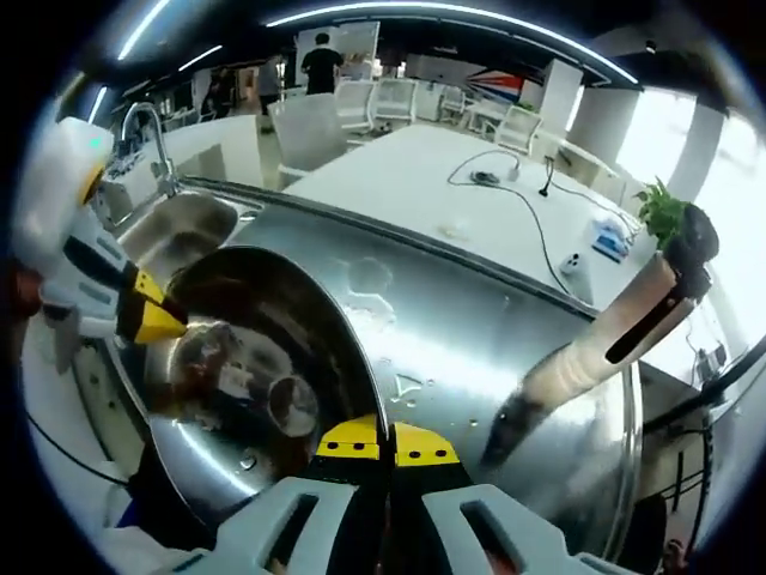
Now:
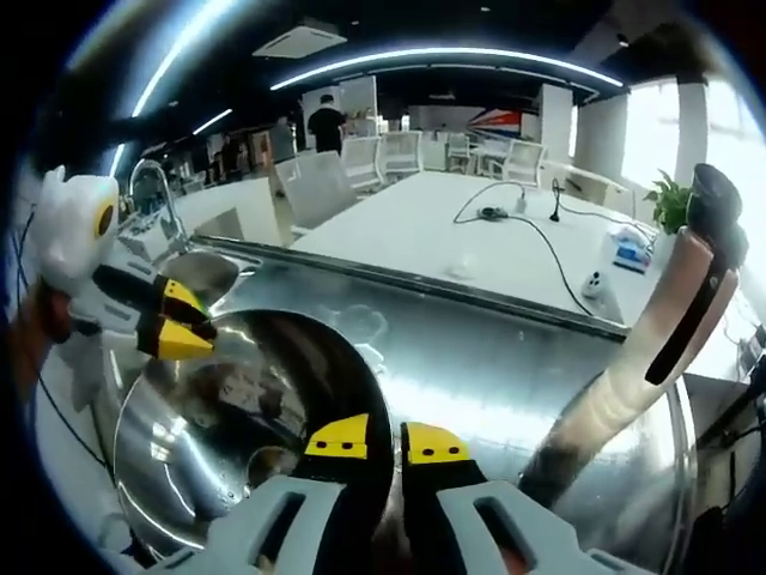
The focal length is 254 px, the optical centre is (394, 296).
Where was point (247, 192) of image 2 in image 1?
[231, 129]
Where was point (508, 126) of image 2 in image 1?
[507, 88]
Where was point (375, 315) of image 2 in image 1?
[382, 268]
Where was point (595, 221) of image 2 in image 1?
[582, 202]
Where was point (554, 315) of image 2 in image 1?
[536, 287]
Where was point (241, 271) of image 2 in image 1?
[240, 215]
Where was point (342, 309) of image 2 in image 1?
[352, 261]
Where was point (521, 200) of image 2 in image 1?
[514, 170]
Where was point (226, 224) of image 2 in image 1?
[208, 161]
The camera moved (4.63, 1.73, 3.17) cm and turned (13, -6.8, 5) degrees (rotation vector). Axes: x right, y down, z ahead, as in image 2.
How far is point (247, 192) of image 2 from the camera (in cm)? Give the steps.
In image 1: (231, 129)
Lens distortion: too large to triangulate
Depth by eye: about 167.5 cm
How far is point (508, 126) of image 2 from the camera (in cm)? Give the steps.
In image 1: (507, 88)
Lens distortion: too large to triangulate
Depth by eye: about 415.3 cm
